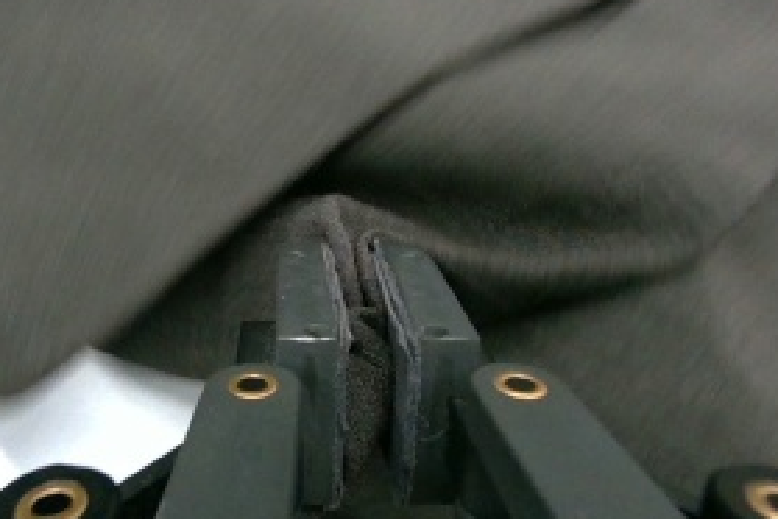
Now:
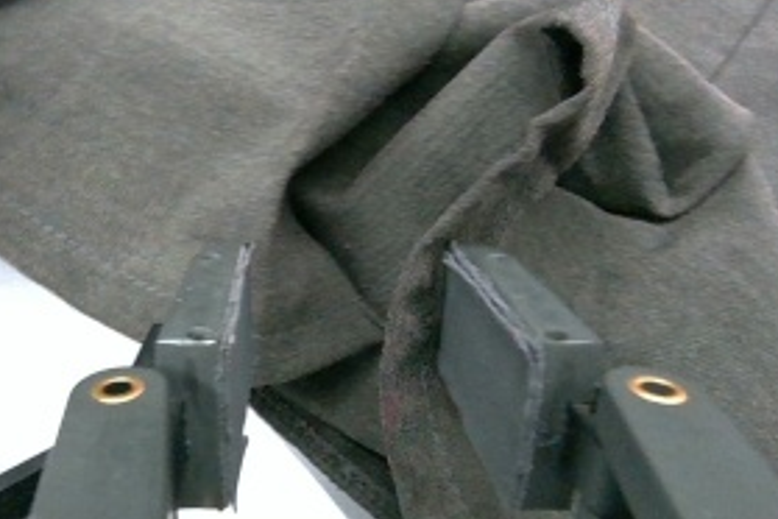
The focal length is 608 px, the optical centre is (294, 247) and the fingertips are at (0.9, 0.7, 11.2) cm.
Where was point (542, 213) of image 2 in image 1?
[650, 233]
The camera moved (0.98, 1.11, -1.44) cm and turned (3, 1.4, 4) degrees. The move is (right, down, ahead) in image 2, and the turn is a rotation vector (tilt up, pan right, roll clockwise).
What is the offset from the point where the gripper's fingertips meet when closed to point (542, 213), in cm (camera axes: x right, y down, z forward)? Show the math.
Same point in image 1: (650, 233)
Lens distortion: small
Without the rotation = (650, 233) rotated by (-3, -1.4, -4) degrees = (629, 241)
Parallax in x = 629 − 542 = 87 px
Pixels from centre = 629 − 294 = 335 px
Depth = (focal length × move right − pixels from centre × move ahead) / parallax = (608 × 0.98 − 335 × (-1.44)) / 87 = (595.84 − (-482.4)) / 87 = 1078.24 / 87 = 12.4 cm
Right of the camera = (x − centre x) × depth / focal length = (542 − 294) × 12.4 / 608 = 5.1 cm
Down from the camera = (y − centre y) × depth / focal length = (213 − 247) × 12.4 / 608 = -0.7 cm
Offset = (right, down, depth) − fingertips = (5.1, -0.7, 12.4) − (0.9, 0.7, 11.2) = (4.2, -1.4, 1.2) cm
Between the fingers? no
